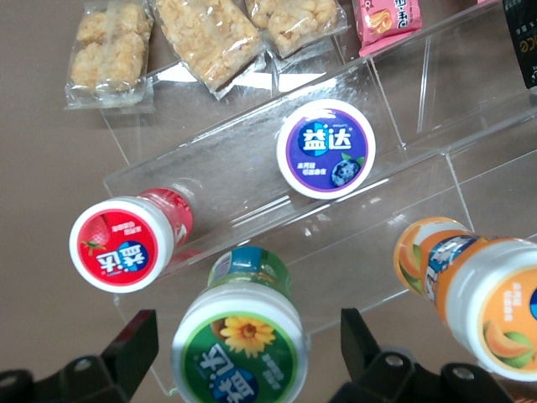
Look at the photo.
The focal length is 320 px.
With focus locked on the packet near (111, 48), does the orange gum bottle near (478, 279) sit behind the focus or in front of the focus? in front of the focus
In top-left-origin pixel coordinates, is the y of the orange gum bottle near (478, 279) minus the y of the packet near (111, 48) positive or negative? positive
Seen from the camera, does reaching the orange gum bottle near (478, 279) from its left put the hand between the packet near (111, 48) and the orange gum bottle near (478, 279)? yes
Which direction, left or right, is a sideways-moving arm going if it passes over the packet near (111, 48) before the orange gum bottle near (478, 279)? right
